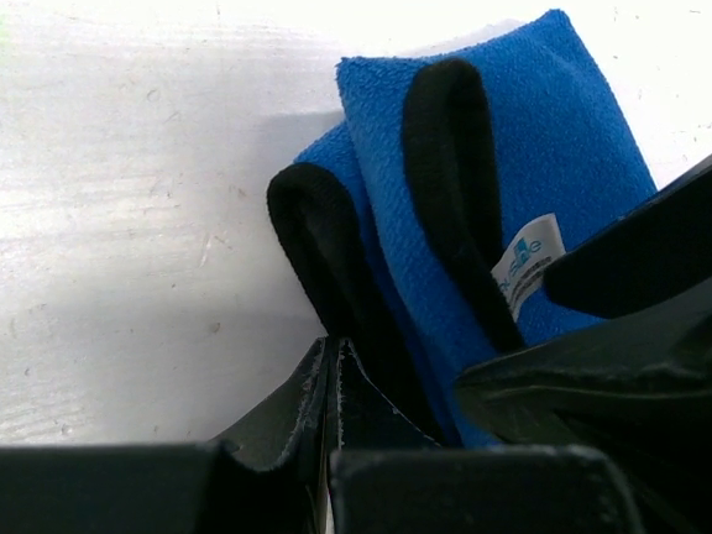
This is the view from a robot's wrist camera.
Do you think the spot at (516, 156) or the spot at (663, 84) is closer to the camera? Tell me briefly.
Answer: The spot at (516, 156) is closer.
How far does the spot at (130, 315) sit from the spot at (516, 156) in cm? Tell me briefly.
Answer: Around 12.0 cm.
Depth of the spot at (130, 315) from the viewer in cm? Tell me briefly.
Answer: The depth is 13.0 cm.
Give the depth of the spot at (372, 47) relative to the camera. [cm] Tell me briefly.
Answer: The depth is 16.4 cm.
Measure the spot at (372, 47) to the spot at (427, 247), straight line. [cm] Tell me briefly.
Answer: approx 8.7 cm
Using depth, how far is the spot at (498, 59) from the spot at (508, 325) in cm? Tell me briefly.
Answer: Somewhere around 8.3 cm.
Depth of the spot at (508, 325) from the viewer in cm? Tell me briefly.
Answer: 11.6 cm or so.
